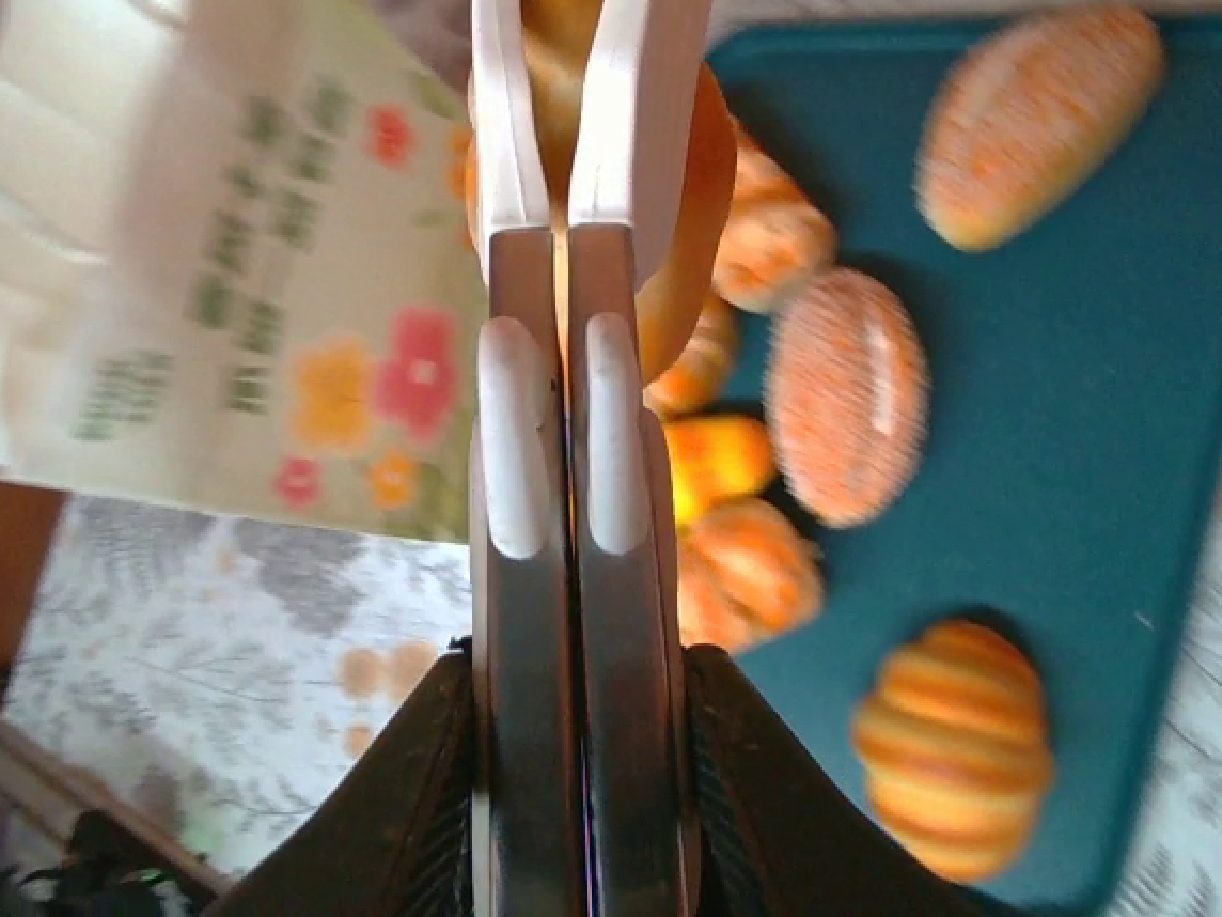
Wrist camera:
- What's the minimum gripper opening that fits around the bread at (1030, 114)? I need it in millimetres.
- Somewhere near 71 mm.
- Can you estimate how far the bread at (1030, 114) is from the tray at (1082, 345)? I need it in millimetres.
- About 97 mm apart.
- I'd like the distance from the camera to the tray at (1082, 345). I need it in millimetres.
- Roughly 344 mm.
